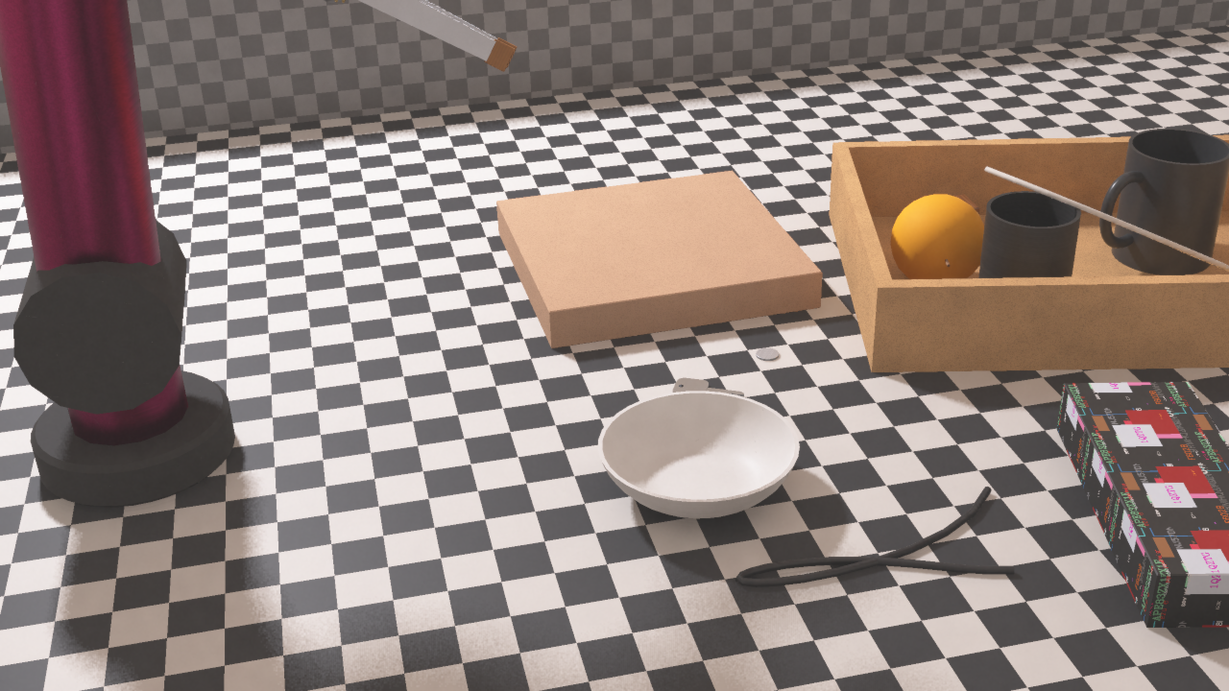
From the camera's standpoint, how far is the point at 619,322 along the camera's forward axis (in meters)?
1.18

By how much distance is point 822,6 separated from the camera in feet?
5.67

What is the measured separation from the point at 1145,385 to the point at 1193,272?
0.911ft

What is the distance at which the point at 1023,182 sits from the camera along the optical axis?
3.741 ft

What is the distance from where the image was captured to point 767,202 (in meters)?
1.41

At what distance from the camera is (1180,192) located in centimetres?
120.9

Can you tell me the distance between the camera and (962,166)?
4.408 ft

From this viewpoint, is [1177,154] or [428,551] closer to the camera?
[428,551]

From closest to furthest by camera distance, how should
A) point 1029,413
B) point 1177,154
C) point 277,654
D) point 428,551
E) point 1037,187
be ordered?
point 277,654, point 428,551, point 1029,413, point 1037,187, point 1177,154

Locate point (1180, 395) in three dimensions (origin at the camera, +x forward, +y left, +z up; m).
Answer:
(1.005, -0.398, -0.035)

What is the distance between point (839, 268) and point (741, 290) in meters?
0.14

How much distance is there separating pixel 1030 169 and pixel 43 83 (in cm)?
87.8

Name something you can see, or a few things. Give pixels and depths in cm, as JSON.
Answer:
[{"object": "coin", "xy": [767, 354], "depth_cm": 114.9}, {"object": "box", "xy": [1156, 493], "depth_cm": 90.5}]

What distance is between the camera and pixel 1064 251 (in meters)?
1.11

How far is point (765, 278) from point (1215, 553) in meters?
0.45

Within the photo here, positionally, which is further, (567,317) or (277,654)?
(567,317)

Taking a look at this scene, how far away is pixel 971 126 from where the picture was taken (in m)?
1.58

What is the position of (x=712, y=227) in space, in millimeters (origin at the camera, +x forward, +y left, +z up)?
(1284, -88, 106)
